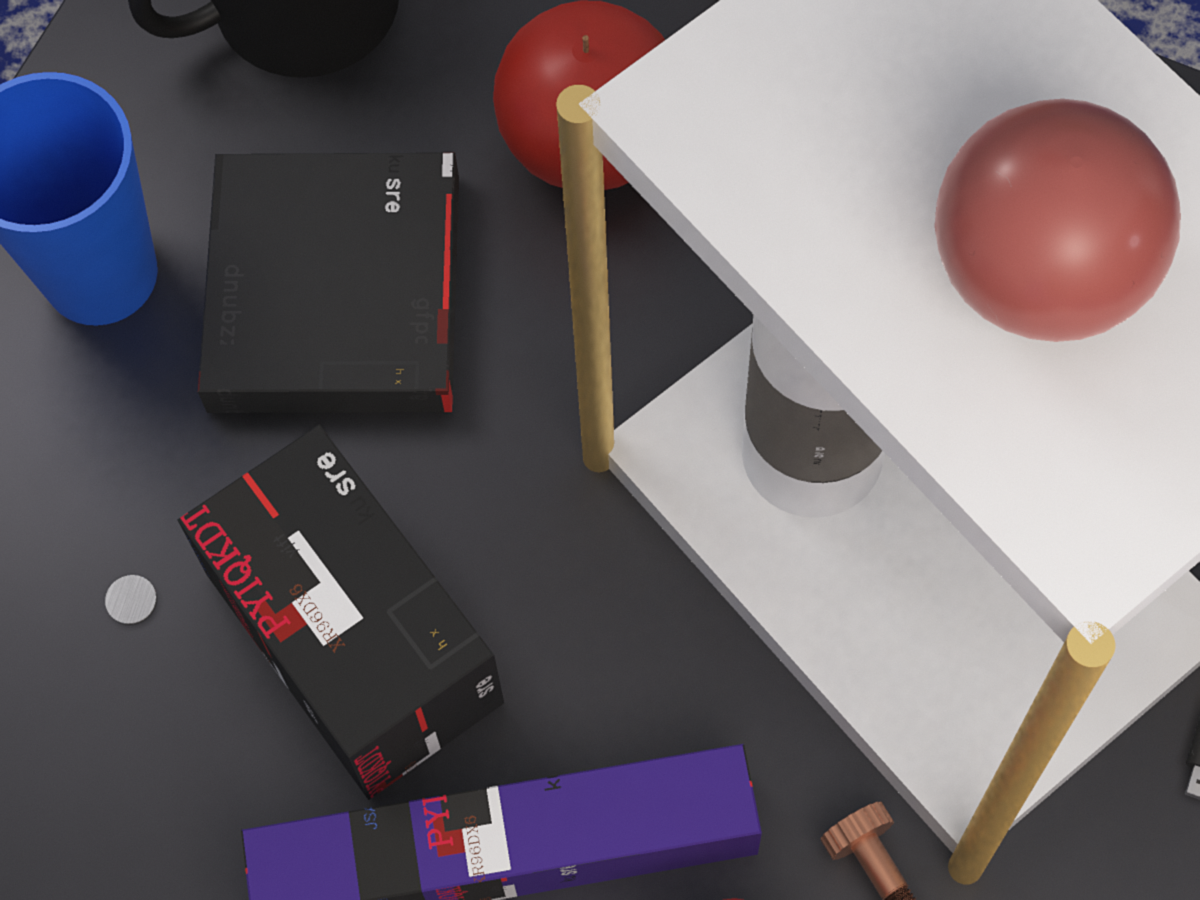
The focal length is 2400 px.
Q: quick check: the ball @ (1058, 220) or the coin @ (131, 599) closer to cam? Reply in plain English.
A: The ball is closer to the camera.
Q: What's the z-distance of the box @ (516, 835) from the camera (m)? Round it. Reply in plain English.
A: It's about 0.94 m away.
Q: How far away from the viewer does point (1150, 41) sit (m)? Round it. Reply in plain English.
A: Depth: 1.96 m.
Q: Report the depth value at point (640, 481). (in m) Round it. Reply in plain English.
A: 1.01 m from the camera.
